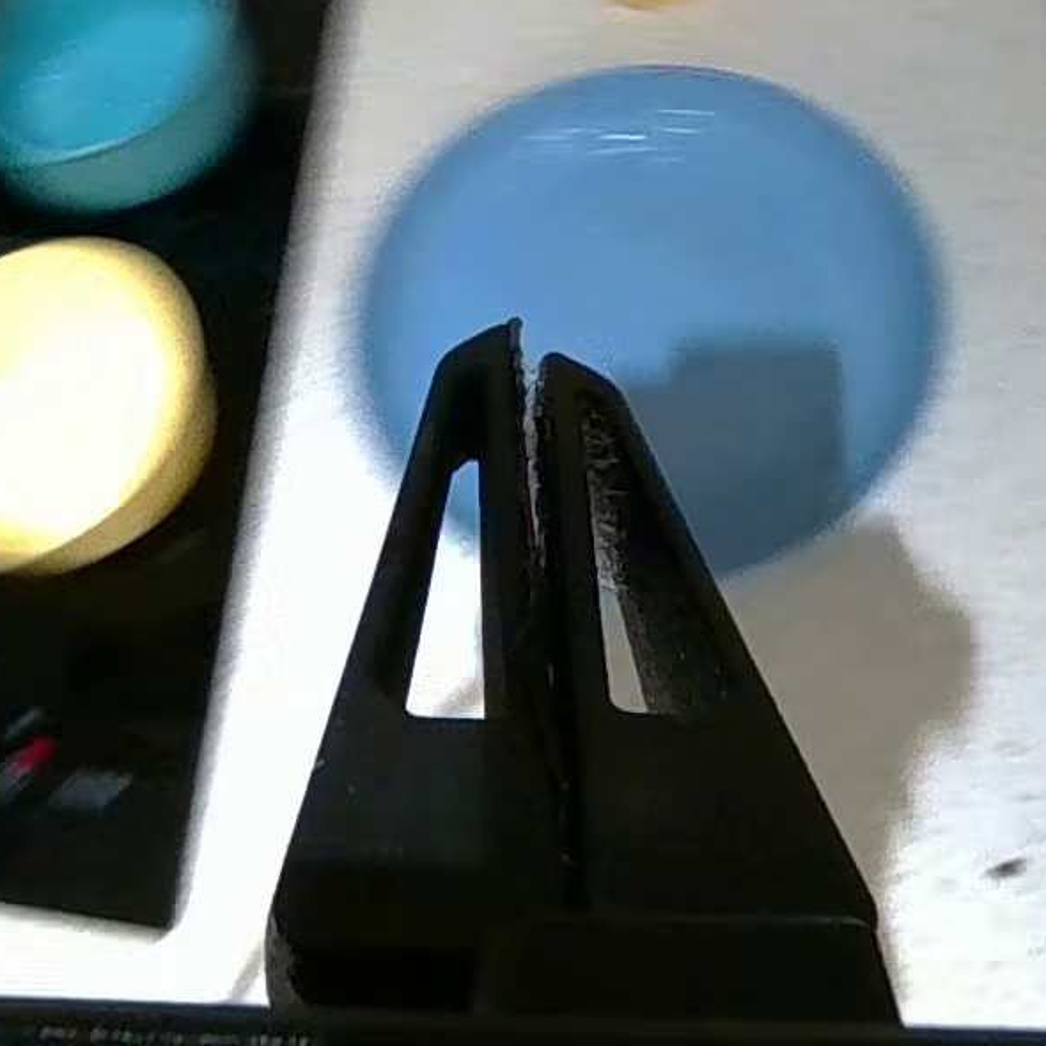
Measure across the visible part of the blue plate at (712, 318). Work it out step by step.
Actual size ≈ 20.1 cm
Endpoints: (380, 222), (931, 382)
Size in the image = √((931 − 380)² + (382 − 222)²) = 574 px
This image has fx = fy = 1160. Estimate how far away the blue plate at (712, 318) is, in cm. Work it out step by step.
Depth = focal length × actual size ÷ size in the image = 1160 × 20.1 ÷ 574 = 40.6 cm
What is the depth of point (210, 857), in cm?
37.9
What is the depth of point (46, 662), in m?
0.412
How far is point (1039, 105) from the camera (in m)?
0.415
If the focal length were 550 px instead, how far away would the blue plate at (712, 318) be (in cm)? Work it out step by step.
Depth = focal length × actual size ÷ size in the image = 550 × 20.1 ÷ 574 = 19.3 cm
